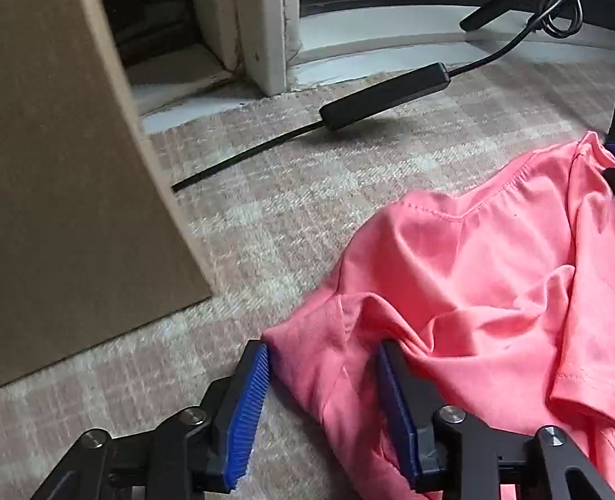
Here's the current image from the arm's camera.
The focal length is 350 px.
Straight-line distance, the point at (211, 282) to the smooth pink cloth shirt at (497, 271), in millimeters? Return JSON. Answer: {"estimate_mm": 112}
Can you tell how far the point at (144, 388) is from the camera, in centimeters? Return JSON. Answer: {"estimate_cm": 10.8}
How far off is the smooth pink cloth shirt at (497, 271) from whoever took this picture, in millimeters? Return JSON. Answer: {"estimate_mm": 125}
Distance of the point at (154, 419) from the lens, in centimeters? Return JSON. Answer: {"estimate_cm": 10.3}
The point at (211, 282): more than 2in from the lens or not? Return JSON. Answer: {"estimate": true}
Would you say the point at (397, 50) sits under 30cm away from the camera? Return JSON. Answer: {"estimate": true}
